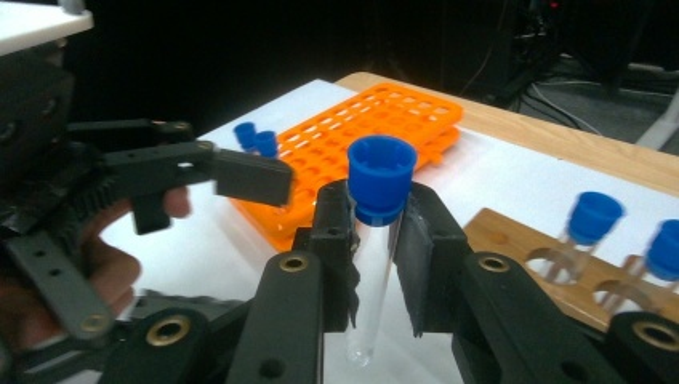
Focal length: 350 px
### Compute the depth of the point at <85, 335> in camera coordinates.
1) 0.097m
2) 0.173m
1

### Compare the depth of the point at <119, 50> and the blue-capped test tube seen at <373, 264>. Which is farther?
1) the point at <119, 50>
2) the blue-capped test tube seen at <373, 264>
1

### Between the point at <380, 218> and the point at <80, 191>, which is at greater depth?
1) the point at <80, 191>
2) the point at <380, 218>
1

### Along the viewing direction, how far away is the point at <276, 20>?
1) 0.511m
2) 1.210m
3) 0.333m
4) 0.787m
2

